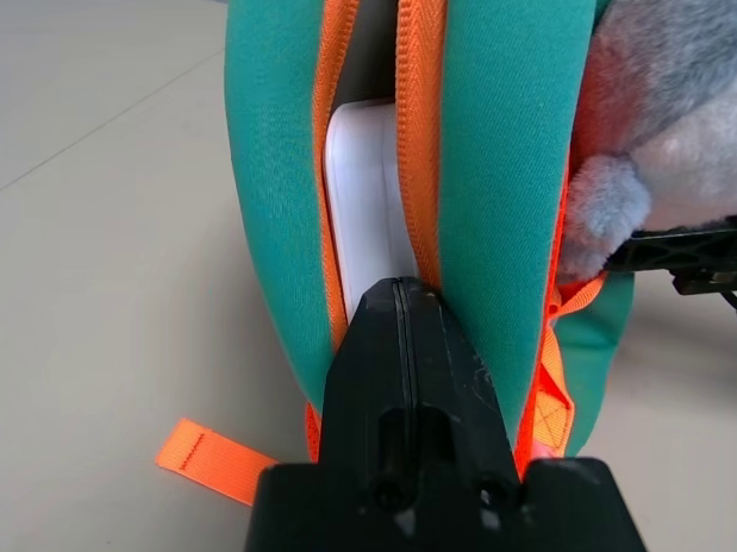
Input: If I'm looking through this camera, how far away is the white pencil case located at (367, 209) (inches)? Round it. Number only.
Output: 4
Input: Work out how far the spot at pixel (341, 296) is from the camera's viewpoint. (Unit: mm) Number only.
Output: 115
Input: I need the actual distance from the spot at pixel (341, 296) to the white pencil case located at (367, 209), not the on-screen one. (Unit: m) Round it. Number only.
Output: 0.02
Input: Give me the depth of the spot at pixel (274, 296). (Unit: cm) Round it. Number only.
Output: 11
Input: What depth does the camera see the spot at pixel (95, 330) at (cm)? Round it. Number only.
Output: 26
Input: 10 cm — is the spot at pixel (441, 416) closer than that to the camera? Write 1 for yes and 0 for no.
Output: 1
